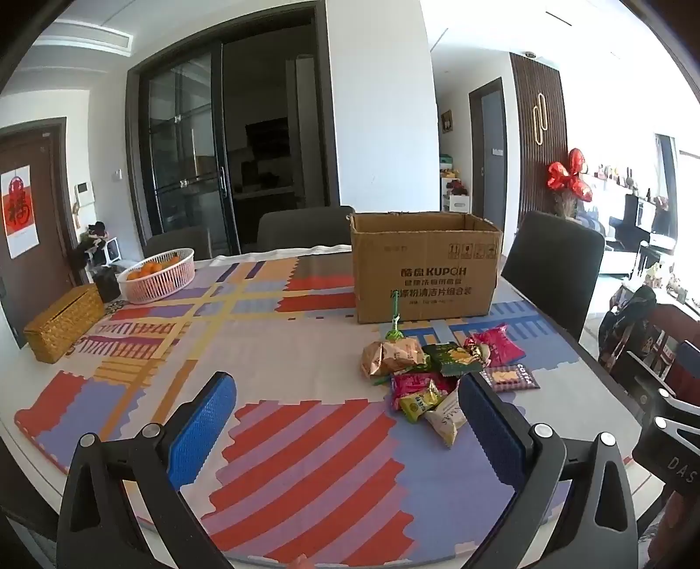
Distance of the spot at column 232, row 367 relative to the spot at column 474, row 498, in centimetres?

34.0 centimetres.

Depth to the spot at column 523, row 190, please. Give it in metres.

2.060 metres.

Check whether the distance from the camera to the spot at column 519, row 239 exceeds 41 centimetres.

Yes.

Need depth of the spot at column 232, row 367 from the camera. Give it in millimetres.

351 millimetres.

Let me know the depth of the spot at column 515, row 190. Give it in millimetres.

2158 millimetres.

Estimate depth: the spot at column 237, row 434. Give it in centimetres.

24.8 centimetres.

